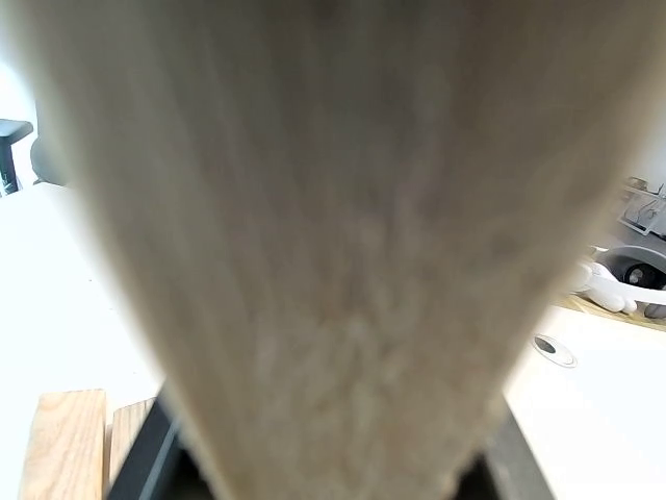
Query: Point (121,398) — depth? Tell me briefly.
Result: Close to 222 millimeters.
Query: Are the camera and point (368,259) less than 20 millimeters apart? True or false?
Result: false
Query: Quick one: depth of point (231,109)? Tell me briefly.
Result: 35 millimeters.
